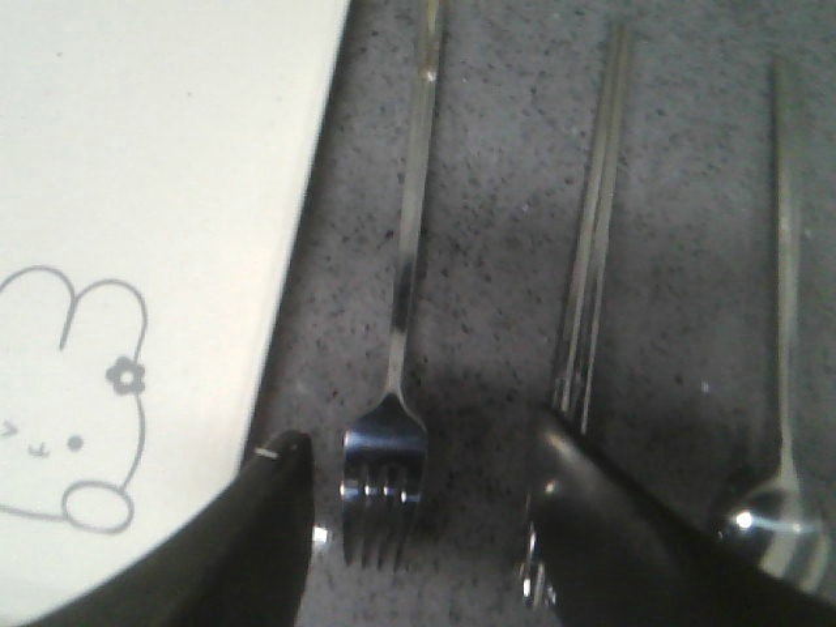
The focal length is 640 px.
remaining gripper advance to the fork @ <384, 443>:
68 millimeters
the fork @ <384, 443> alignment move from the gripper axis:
left by 12 millimeters and down by 38 millimeters
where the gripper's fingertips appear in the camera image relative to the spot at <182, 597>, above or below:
above
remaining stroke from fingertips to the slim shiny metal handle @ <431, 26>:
140 millimeters
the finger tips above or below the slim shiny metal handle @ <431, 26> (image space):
below
